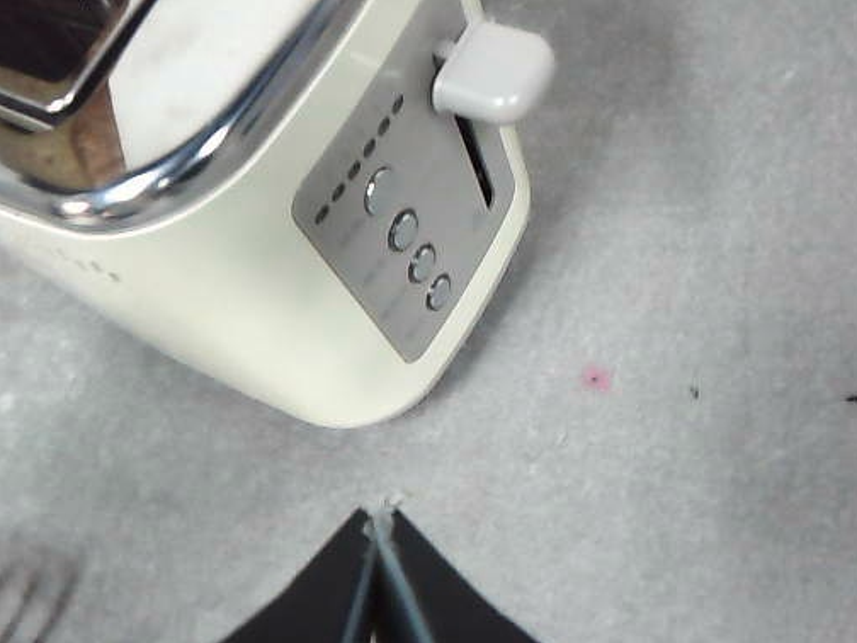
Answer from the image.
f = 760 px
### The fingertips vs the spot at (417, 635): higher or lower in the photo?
Higher.

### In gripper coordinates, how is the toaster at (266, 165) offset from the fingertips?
Left 2.9 cm / up 5.3 cm / forward 7.3 cm.

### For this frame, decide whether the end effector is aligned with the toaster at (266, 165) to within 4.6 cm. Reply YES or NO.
NO.

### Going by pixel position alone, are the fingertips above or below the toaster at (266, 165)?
Below.

